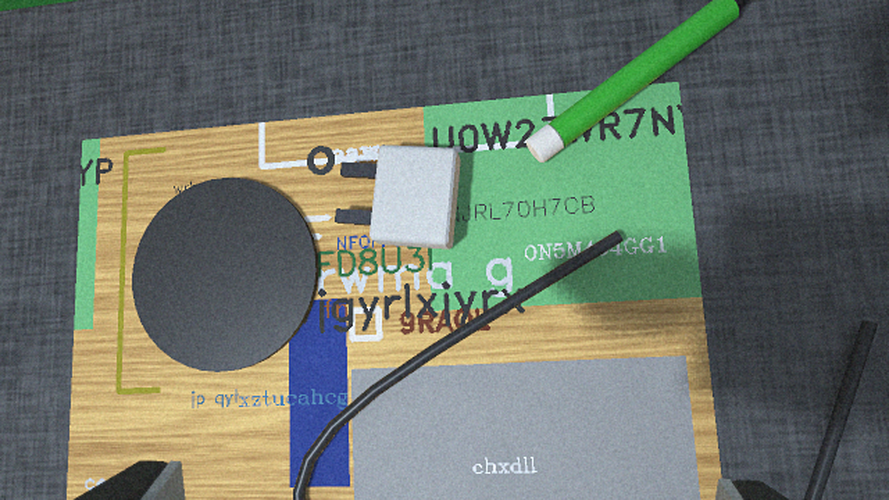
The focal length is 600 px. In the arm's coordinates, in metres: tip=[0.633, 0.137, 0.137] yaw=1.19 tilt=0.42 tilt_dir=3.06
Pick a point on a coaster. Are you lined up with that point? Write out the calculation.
Coaster: at (225, 275)
Going straight down, the gripper lands at: (498, 393)
Error right in the image ≈ -0.131 m
Error up in the image ≈ 0.049 m
Image right, in the arm's axes = (cos(yaw), sin(yaw)) = (cos(1.19), sin(1.19)) = (0.372, 0.928)
Image up, in the arm's axes = (-sin(yaw), cos(yaw)) = (-0.928, 0.372)
Move = error right × image right + error up × image up = -0.131 × (0.372, 0.928) + 0.049 × (-0.928, 0.372) = (-0.094, -0.103) m
Goal = tip + move = (0.633, 0.137) + (-0.094, -0.103) = (0.539, 0.034) m
Length of the move = √((-0.094)² + (-0.103)²) = 0.139 m
Lined up (within 0.02 m)? 0.139 ≥ 0.02, so no
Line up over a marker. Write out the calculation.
Marker: at (634, 77)
Going straight down, the gripper lands at: (498, 393)
Error right in the image ≈ 0.057 m
Error up in the image ≈ 0.140 m
Image right, in the arm's axes = (cos(yaw), sin(yaw)) = (cos(1.19), sin(1.19)) = (0.372, 0.928)
Image up, in the arm's axes = (-sin(yaw), cos(yaw)) = (-0.928, 0.372)
Move = error right × image right + error up × image up = 0.057 × (0.372, 0.928) + 0.140 × (-0.928, 0.372) = (-0.109, 0.105) m
Goal = tip + move = (0.633, 0.137) + (-0.109, 0.105) = (0.524, 0.242) m
Length of the move = √((-0.109)² + 0.105²) = 0.151 m
Lined up to begin with (within 0.02 m)? 0.151 ≥ 0.02, so no
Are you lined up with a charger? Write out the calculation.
Charger: at (409, 196)
Going straight down, the gripper lands at: (498, 393)
Error right in the image ≈ -0.041 m
Error up in the image ≈ 0.085 m
Image right, in the arm's axes = (cos(yaw), sin(yaw)) = (cos(1.19), sin(1.19)) = (0.372, 0.928)
Image up, in the arm's axes = (-sin(yaw), cos(yaw)) = (-0.928, 0.372)
Move = error right × image right + error up × image up = -0.041 × (0.372, 0.928) + 0.085 × (-0.928, 0.372) = (-0.094, -0.006) m
Goal = tip + move = (0.633, 0.137) + (-0.094, -0.006) = (0.539, 0.131) m
Length of the move = √((-0.094)² + (-0.006)²) = 0.094 m
Lined up (within 0.02 m)? 0.094 ≥ 0.02, so no
